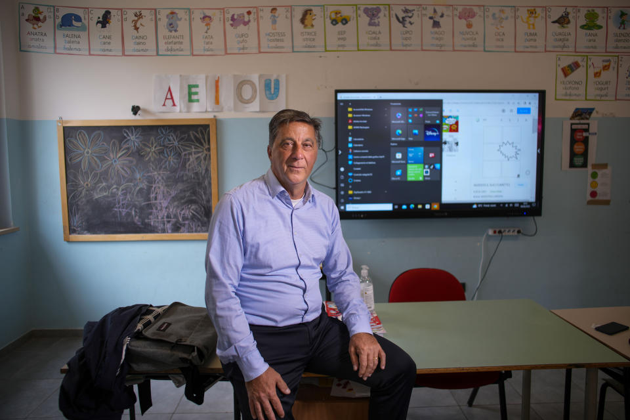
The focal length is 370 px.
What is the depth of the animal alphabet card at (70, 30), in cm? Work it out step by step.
Endpoints: (71, 7), (71, 54)
Actual span: about 35.7 cm
Span in the image = 54 - 7 = 47 px
Distance from the camera = focal length * actual span / span in the image = 370 * 35.7 / 47 = 281.0 cm
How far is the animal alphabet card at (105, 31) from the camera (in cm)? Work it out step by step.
Endpoints: (105, 8), (105, 55)
Actual span: about 35.5 cm
Span in the image = 55 - 8 = 47 px
Distance from the camera = focal length * actual span / span in the image = 370 * 35.5 / 47 = 279.5 cm
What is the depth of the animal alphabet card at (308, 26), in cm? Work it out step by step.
Endpoints: (308, 6), (308, 52)
Actual span: about 34.9 cm
Span in the image = 52 - 6 = 46 px
Distance from the camera = focal length * actual span / span in the image = 370 * 34.9 / 46 = 280.7 cm
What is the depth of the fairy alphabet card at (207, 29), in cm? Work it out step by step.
Endpoints: (207, 8), (207, 55)
Actual span: about 35.4 cm
Span in the image = 55 - 8 = 47 px
Distance from the camera = focal length * actual span / span in the image = 370 * 35.4 / 47 = 278.7 cm
